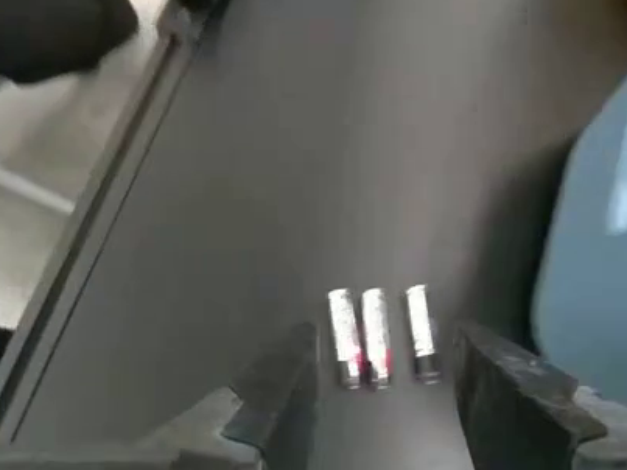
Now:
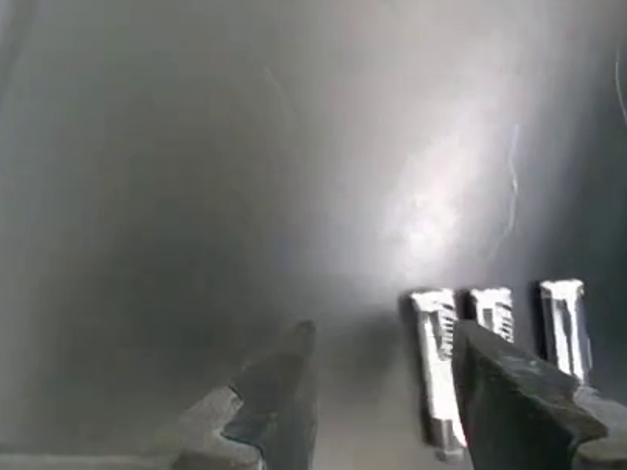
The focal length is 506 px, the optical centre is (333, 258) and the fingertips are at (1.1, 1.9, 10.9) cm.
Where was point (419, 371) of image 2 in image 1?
[330, 334]
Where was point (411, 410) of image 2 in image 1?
[328, 360]
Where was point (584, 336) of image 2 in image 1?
[429, 317]
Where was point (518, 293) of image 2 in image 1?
[391, 292]
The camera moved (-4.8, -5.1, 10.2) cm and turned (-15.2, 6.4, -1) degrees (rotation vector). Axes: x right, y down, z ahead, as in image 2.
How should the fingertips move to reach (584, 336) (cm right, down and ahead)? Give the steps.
Same point in image 1: (429, 317)
Lens distortion: small
Corrected for the turn = (429, 317) rotated by (15.2, -6.4, 1) degrees = (372, 183)
Disparity in x = 372 - 584 = -212 px
Pixels from centre = 372 - 333 = 39 px
Depth = (focal length * move right - pixels from centre * move ahead) / disparity = (506 * (-4.8) - 39 * 10.2) / (-212) = (-2428.8 - 397.8) / (-212) = -2826.6 / (-212) = 13.3 cm
Right of the camera = (x - centre x) * depth / focal length = (584 - 333) * 13.3 / 506 = 6.6 cm
Down from the camera = (y - centre y) * depth / focal length = (336 - 258) * 13.3 / 506 = 2.1 cm
From the fingertips = (right, down, depth) - fingertips = (6.6, 2.1, 13.3) - (1.1, 1.9, 10.9) = (5.5, 0.2, 2.4) cm
Is that point where the fingertips would close? no
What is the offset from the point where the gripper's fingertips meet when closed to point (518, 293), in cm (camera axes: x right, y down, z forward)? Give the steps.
Same point in image 1: (391, 292)
Lens distortion: small
Corrected for the turn = (391, 292) rotated by (15.2, -6.4, 1) degrees = (335, 157)
Disparity in x = 335 - 518 = -183 px
Pixels from centre = 335 - 333 = 2 px
Depth = (focal length * move right - pixels from centre * move ahead) / disparity = (506 * (-4.8) - 2 * 10.2) / (-183) = (-2428.8 - 20.4) / (-183) = -2449.2 / (-183) = 13.4 cm
Right of the camera = (x - centre x) * depth / focal length = (518 - 333) * 13.4 / 506 = 4.9 cm
Down from the camera = (y - centre y) * depth / focal length = (293 - 258) * 13.4 / 506 = 0.9 cm
From the fingertips = (right, down, depth) - fingertips = (4.9, 0.9, 13.4) - (1.1, 1.9, 10.9) = (3.8, -1.0, 2.5) cm
Is that point where the fingertips would close? no
